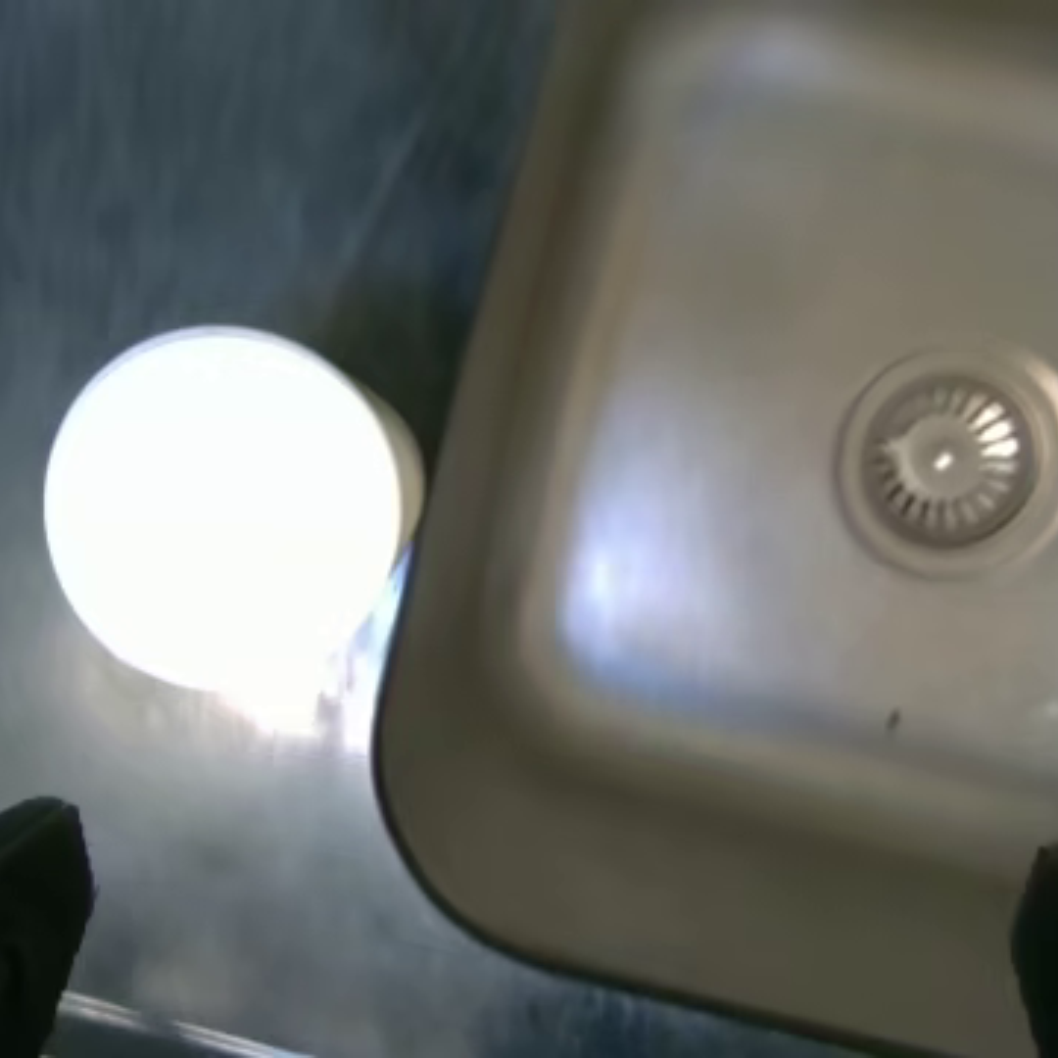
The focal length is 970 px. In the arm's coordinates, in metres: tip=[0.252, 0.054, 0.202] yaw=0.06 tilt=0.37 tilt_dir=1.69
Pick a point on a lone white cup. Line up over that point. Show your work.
Lone white cup: at (227, 506)
Spot straight below the gripper: (573, 570)
Gap right in the picture ≈ -0.073 m
Gap up in the picture ≈ 0.026 m
Picture right, in the arm's axes = (cos(yaw), sin(yaw)) = (cos(0.06), sin(0.06)) = (0.998, 0.060)
Picture up, in the arm's axes = (-sin(yaw), cos(yaw)) = (-0.060, 0.998)
Move = gap right * picture right + gap up * picture up = -0.073 * (0.998, 0.060) + 0.026 * (-0.060, 0.998) = (-0.074, 0.022) m
New position = tip + move = (0.252, 0.054) + (-0.074, 0.022) = (0.178, 0.076) m
Distance to move = sqrt((-0.074)^2 + 0.022^2) = 0.077 m
Lined up already (within 0.02 m)? 0.077 >= 0.02, so no
